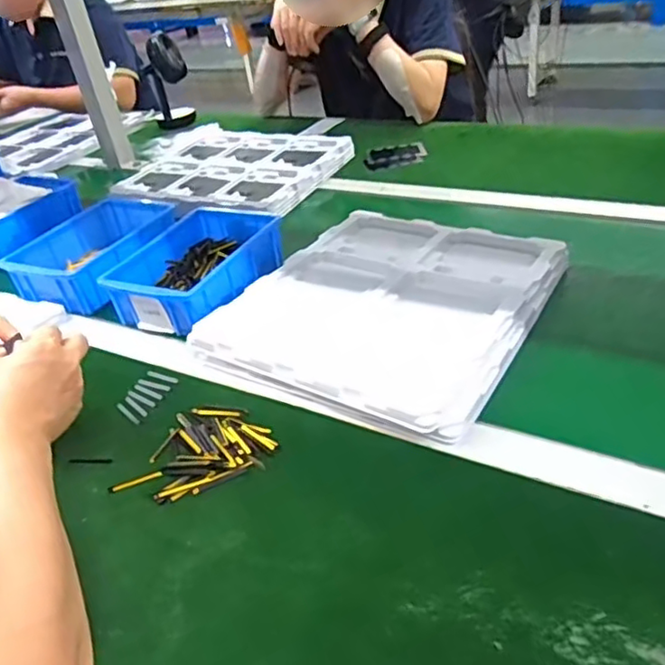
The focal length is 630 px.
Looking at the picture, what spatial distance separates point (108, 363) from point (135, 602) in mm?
278

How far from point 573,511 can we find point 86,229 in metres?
0.713

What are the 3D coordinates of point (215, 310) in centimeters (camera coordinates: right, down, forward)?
(-12.2, -2.3, 65.6)

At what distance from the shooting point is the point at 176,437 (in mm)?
548

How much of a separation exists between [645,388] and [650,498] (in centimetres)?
15.5

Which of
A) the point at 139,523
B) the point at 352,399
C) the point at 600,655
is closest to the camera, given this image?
the point at 600,655

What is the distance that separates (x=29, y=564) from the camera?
14.57 inches

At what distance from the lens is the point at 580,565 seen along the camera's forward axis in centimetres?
41.1

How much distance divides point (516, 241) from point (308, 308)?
25.3 cm

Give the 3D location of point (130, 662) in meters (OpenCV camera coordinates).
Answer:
(-0.124, 0.203, 0.387)

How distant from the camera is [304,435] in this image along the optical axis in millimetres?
524

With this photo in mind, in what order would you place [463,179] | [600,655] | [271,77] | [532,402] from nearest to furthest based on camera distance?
[600,655] < [532,402] < [463,179] < [271,77]

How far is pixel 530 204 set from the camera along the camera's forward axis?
864 millimetres

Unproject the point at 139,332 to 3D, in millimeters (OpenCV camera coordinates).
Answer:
(-215, 1, 703)

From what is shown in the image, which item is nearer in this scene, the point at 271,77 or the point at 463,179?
the point at 463,179

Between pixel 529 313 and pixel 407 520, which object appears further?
pixel 529 313

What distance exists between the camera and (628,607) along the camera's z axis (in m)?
0.381

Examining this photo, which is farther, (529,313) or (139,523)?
(529,313)

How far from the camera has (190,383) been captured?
60.7cm

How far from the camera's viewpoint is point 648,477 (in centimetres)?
46.1

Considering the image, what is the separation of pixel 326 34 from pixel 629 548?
1.118 metres

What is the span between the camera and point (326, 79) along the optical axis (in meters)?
1.342

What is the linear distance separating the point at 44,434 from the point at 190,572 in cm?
15.1
